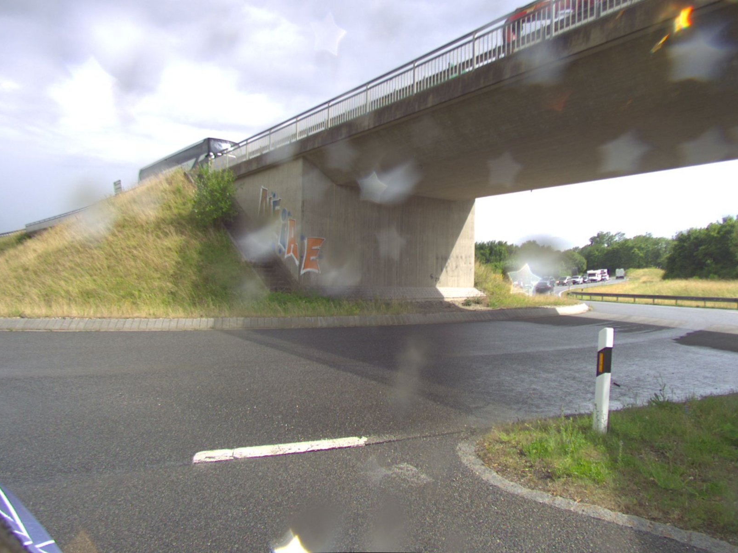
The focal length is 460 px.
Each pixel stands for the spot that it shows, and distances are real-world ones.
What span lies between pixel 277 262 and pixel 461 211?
1085 cm

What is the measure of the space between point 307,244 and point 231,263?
301cm

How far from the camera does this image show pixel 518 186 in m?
20.6

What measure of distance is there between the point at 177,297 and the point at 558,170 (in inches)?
566

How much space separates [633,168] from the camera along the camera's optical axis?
55.8 ft

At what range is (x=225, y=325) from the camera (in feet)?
38.2

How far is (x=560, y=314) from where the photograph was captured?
17.5m

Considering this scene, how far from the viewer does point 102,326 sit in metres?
11.2

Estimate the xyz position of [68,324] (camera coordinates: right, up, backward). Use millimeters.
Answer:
(-7259, -1137, -11191)

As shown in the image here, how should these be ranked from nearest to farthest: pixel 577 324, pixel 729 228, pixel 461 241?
pixel 577 324 → pixel 461 241 → pixel 729 228

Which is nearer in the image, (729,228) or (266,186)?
(266,186)

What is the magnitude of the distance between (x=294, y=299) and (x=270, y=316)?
13.3 feet

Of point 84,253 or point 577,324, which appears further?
point 84,253

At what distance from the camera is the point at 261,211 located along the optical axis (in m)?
20.9

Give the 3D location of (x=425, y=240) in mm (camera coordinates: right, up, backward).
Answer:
(2849, 1763, -23042)

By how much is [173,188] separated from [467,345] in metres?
17.5

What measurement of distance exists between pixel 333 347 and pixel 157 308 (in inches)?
319

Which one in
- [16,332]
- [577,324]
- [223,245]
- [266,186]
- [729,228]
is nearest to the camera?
[16,332]

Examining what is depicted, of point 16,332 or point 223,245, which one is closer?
point 16,332

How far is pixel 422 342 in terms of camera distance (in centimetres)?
1004

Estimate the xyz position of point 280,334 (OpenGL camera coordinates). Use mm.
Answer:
(-2077, -1332, -10807)

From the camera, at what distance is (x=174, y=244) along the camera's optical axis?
18.1 metres

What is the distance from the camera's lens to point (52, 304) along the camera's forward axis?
12.4 metres
